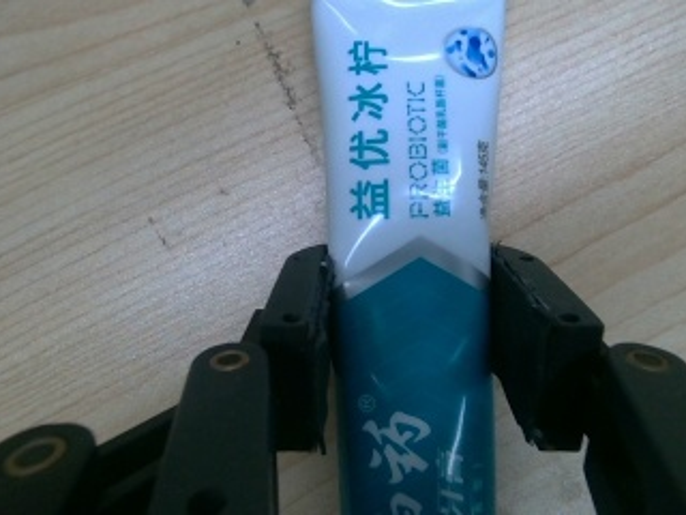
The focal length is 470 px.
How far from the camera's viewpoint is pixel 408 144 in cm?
8.3

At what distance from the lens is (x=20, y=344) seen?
0.382ft

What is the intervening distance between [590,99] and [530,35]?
0.021m

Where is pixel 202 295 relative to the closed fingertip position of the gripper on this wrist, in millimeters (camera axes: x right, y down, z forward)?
(-48, 2, 0)

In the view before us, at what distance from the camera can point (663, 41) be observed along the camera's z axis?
0.348ft

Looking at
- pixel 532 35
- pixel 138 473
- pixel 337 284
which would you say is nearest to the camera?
pixel 138 473

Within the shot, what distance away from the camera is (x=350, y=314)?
3.27 inches

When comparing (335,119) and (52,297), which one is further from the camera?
(52,297)

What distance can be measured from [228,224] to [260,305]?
0.021 m

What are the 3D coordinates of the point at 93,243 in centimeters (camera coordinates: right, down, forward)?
(-6.1, -0.3, 11.5)

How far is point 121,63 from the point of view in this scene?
11.5cm

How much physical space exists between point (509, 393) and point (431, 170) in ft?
0.137

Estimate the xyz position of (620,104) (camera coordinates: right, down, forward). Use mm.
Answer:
(65, -36, 107)

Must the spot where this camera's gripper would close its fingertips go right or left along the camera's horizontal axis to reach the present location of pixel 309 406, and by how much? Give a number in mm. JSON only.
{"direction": "left", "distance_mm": 19}

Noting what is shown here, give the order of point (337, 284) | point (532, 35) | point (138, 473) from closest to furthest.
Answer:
point (138, 473) < point (337, 284) < point (532, 35)

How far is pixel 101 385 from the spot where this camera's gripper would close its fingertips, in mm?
76

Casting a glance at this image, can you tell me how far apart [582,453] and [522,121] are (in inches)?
3.14

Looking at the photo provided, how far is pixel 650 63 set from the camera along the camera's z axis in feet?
0.348

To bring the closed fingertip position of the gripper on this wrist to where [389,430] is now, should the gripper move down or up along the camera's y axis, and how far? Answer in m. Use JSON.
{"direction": "down", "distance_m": 0.022}

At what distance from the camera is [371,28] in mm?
84

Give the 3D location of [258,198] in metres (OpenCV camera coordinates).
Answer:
(-0.020, -0.014, 0.112)

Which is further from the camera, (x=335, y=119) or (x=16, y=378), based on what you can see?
(x=16, y=378)

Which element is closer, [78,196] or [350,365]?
[350,365]

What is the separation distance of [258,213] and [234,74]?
34mm

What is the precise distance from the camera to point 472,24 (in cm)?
8.4

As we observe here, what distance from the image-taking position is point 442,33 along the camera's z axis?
84 millimetres
